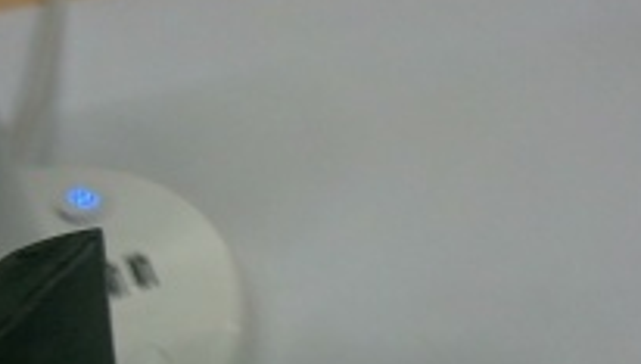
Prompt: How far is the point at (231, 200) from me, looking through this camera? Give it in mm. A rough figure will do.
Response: about 260 mm

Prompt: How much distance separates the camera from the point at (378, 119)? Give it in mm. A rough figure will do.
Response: about 298 mm

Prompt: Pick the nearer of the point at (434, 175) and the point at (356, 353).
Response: the point at (356, 353)

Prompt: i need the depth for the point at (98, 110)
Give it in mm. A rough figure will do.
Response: about 293 mm

